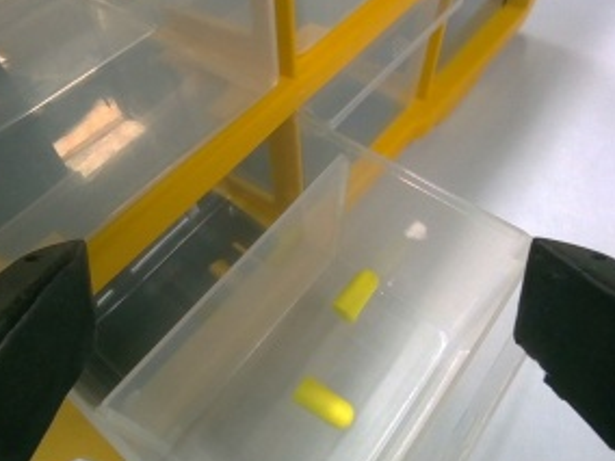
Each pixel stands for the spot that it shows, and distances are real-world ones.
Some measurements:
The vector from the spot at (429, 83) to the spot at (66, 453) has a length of 26 centimetres.
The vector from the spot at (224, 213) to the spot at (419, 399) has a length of 13 centimetres.
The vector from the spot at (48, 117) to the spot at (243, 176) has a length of 14 centimetres.
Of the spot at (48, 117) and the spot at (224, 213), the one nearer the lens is the spot at (48, 117).
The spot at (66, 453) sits 15 centimetres from the camera.
